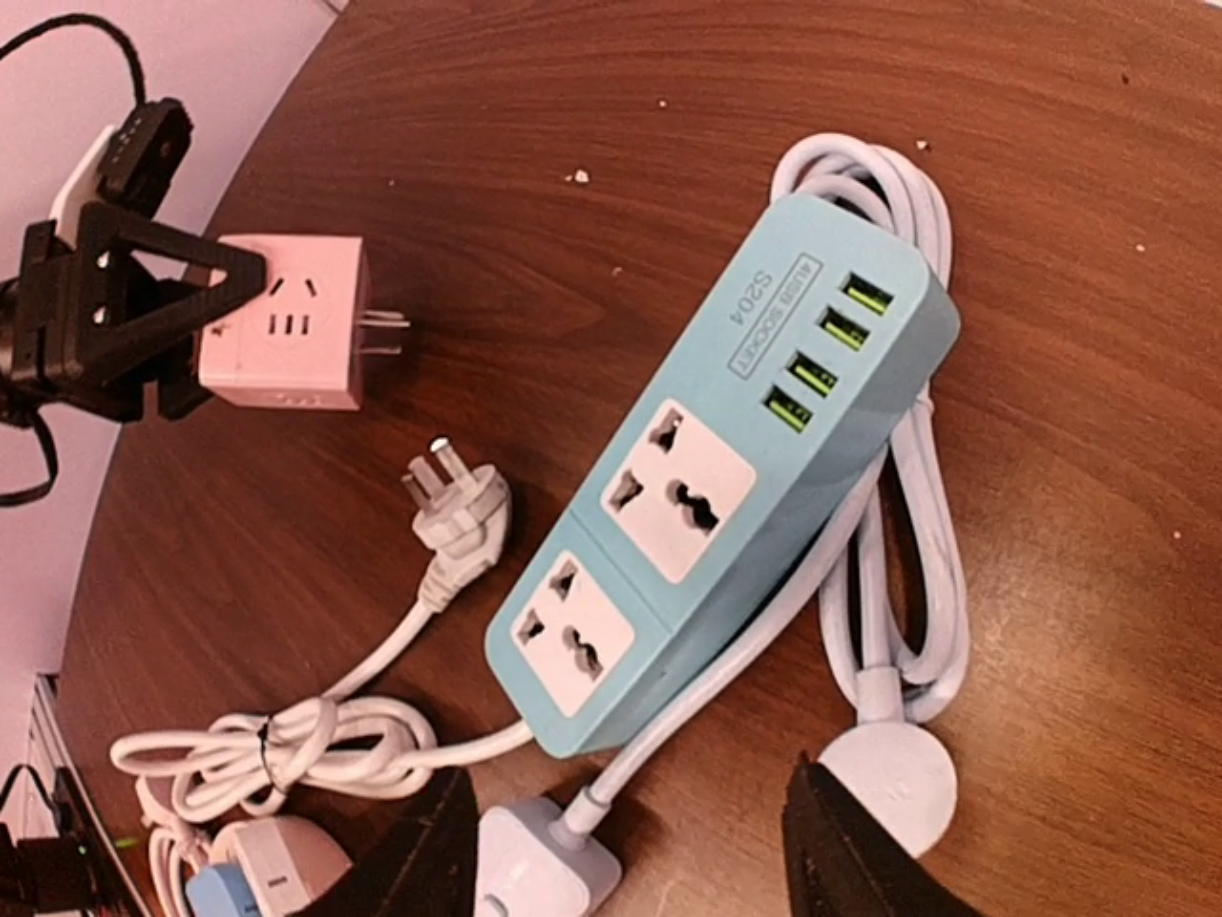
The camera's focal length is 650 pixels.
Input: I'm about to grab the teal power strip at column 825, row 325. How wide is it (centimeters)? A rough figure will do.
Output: roughly 6 cm
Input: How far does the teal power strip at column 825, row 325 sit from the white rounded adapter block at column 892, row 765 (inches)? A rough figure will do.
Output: roughly 4 in
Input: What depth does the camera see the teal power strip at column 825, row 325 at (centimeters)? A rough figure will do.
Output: roughly 15 cm
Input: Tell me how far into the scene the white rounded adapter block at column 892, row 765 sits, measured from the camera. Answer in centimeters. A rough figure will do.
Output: roughly 13 cm
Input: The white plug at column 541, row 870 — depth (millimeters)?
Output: roughly 164 mm
